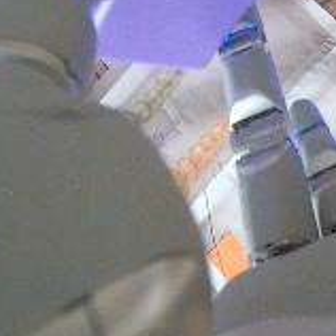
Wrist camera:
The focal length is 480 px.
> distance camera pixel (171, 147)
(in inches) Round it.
26 in
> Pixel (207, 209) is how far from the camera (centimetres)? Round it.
63 cm
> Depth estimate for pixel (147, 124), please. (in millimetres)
687 mm
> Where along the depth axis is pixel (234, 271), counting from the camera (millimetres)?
600 mm
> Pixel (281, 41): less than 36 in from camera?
yes
